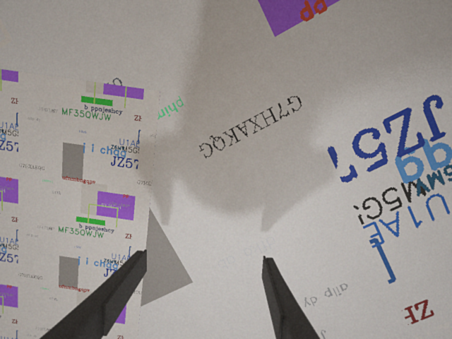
> Left/right offset of the sheet of paper seen at (x=70, y=195) with respect to the end effector in inches?
3.9 inches to the left
> Nearest to the fingers out of pixel (x=361, y=9) and pixel (x=246, y=155)?
pixel (x=246, y=155)
> Estimate how far pixel (x=261, y=219) sits to the left or right of the gripper tips. Answer in inches.
1.4 inches to the right
> Robot self-check: advance 2.2 inches in gripper direction; still short of the sheet of paper seen at (x=70, y=195)?
no
> How far in front of the end effector tip, along its axis, is pixel (x=261, y=219) in inches?
1.4 inches
> Tell me whether the hand should shift up or down, as the wrist camera sees it, to point at the sheet of paper seen at (x=70, y=195).
up
